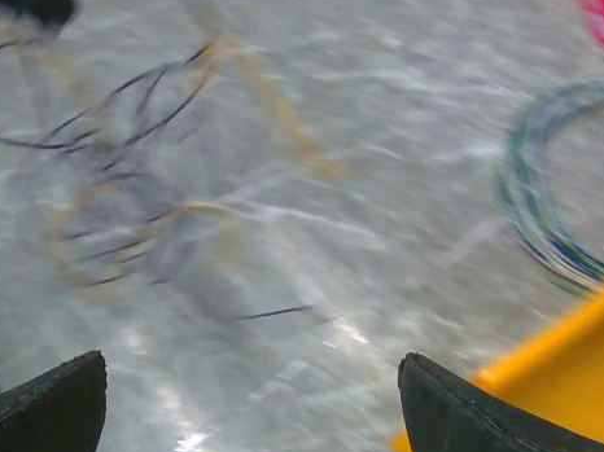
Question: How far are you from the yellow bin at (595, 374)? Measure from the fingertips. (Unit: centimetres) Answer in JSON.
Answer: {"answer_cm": 27.3}

